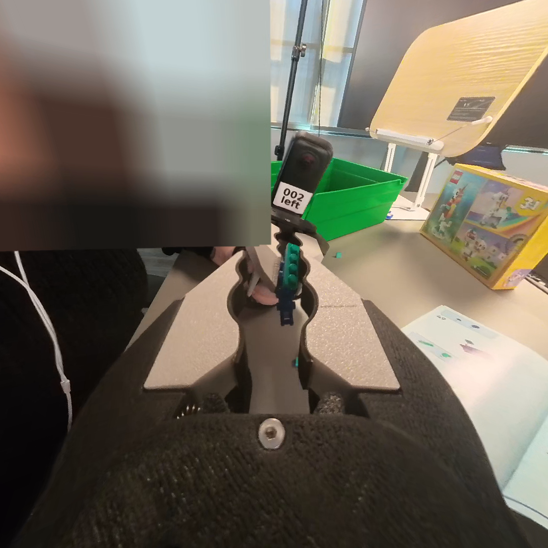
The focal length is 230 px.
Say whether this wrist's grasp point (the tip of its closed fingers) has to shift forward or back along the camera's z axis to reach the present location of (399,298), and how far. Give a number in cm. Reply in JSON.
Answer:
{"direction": "forward", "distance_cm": 16.9}

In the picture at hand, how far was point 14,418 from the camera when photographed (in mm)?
150

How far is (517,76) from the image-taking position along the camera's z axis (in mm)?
378

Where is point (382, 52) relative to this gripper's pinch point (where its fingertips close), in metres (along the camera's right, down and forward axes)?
(0.540, -1.091, 0.993)

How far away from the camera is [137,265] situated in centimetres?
29.2

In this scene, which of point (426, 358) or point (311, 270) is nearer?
point (426, 358)

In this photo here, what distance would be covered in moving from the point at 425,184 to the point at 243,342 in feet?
2.169

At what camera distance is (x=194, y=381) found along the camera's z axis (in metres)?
0.064

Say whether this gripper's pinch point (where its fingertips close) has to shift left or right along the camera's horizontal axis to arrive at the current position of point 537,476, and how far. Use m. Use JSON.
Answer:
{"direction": "right", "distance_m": 0.184}

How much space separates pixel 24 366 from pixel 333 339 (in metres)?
0.209

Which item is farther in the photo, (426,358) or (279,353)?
(279,353)

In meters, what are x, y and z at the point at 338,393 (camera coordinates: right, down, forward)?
(0.018, 0.034, 0.065)

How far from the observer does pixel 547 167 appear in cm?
276.2

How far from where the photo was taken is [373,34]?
3.648ft

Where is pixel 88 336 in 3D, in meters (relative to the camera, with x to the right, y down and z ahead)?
(-0.164, 0.055, 0.204)

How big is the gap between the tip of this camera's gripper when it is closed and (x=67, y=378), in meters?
0.186

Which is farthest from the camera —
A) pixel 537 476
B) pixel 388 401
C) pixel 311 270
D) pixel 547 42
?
pixel 547 42

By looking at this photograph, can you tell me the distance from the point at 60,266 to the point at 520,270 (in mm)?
561

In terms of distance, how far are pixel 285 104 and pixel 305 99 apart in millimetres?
1995

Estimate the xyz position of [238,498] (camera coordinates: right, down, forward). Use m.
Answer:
(-0.006, 0.040, 0.041)

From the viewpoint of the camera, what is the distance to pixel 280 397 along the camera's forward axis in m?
0.201

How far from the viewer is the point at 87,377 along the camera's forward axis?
0.199 m

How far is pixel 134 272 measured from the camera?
27.6 cm

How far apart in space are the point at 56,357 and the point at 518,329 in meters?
0.487

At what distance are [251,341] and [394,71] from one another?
5.244 feet

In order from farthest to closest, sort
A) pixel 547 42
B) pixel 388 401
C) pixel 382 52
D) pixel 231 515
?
pixel 382 52 > pixel 547 42 > pixel 388 401 > pixel 231 515

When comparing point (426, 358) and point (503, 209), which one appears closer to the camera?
point (426, 358)
